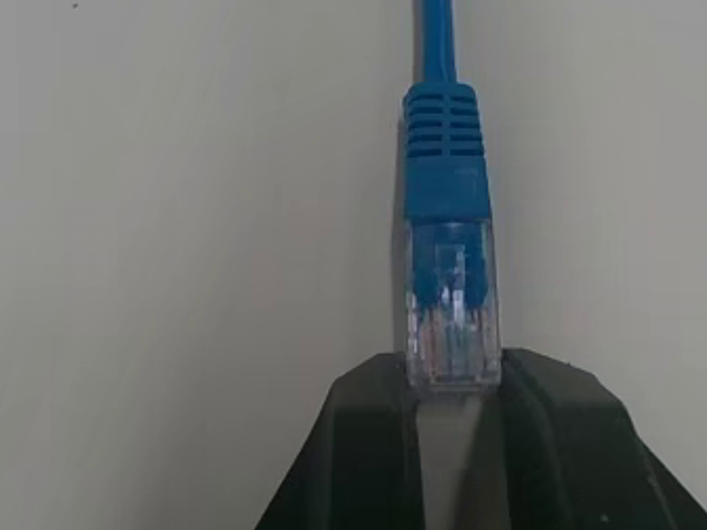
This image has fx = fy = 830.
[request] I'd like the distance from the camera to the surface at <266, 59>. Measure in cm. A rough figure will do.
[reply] 12 centimetres.
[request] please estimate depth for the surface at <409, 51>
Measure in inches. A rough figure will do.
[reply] 5 inches.
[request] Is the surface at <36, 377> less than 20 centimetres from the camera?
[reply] Yep.
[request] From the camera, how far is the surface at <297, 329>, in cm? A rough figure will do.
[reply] 11 centimetres.
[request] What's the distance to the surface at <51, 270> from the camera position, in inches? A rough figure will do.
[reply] 4 inches.
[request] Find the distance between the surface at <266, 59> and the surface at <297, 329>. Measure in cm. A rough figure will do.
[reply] 4 centimetres.
